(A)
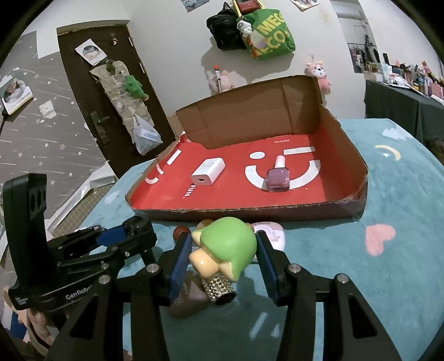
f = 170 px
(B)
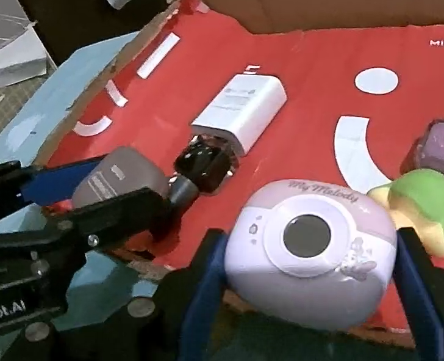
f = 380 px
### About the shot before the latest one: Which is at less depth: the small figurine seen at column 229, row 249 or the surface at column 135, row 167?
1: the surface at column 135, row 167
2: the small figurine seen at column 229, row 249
2

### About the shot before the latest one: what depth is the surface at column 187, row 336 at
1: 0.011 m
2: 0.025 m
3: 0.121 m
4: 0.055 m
3

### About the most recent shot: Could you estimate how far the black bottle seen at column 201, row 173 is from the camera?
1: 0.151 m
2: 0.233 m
2

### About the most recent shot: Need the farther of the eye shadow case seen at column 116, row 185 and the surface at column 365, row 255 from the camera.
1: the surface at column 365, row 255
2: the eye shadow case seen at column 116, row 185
2

